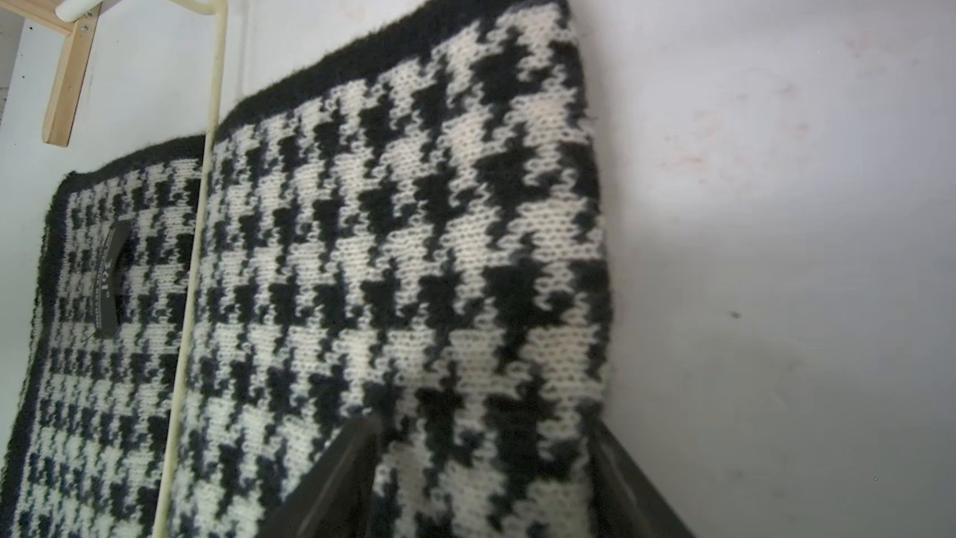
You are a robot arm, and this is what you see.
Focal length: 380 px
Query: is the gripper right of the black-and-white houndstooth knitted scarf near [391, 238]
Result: Yes
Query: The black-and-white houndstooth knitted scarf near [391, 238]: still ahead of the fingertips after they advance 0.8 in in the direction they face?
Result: Yes
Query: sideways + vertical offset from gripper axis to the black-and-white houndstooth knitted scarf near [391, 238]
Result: 0.9 in to the left / 1.4 in up
